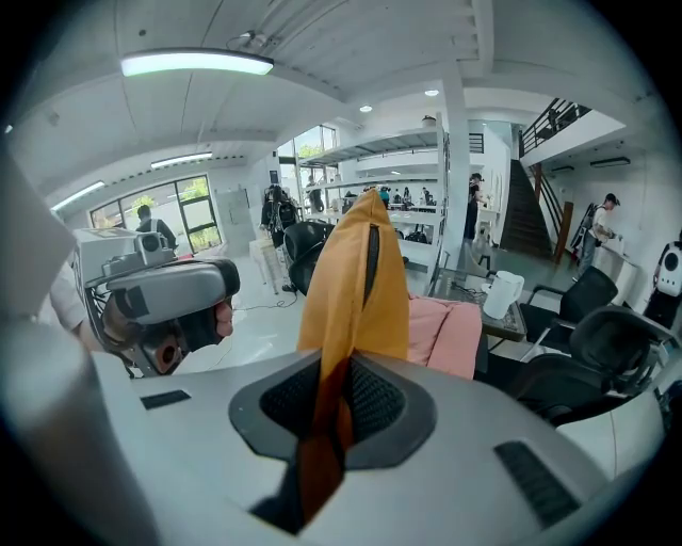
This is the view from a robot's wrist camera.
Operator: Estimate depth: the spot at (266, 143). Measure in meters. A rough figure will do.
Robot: 3.07 m
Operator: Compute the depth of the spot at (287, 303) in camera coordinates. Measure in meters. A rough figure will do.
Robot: 2.09 m
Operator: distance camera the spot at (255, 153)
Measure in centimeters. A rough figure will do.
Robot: 352 cm
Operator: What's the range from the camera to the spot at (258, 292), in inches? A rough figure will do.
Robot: 93 in
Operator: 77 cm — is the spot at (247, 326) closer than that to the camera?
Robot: no
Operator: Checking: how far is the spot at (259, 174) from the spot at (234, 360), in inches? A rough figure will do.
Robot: 202 in
